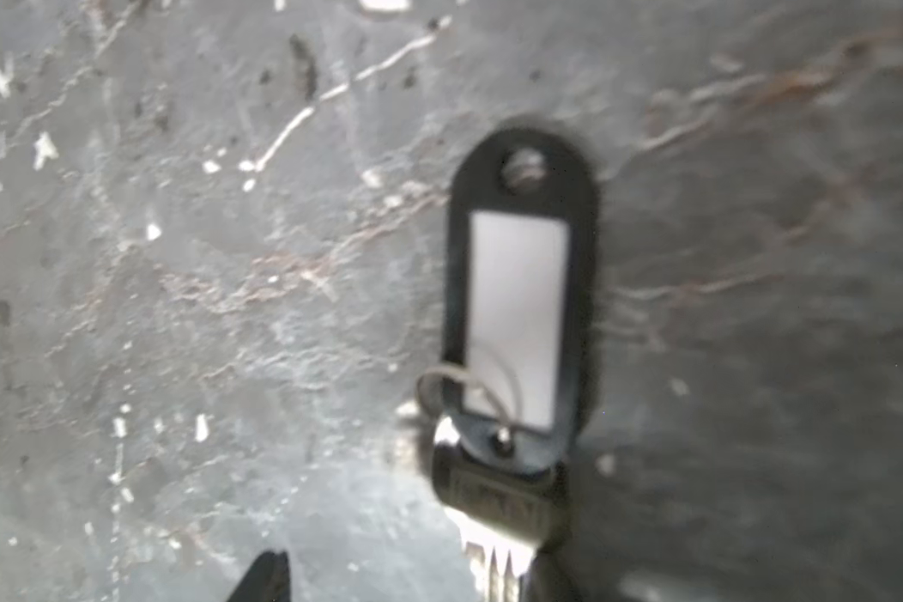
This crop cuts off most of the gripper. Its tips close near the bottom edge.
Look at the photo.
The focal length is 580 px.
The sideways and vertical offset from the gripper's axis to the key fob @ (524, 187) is 0.6 inches right and 2.3 inches up.
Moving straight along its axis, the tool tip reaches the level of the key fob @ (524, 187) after 0.6 inches.
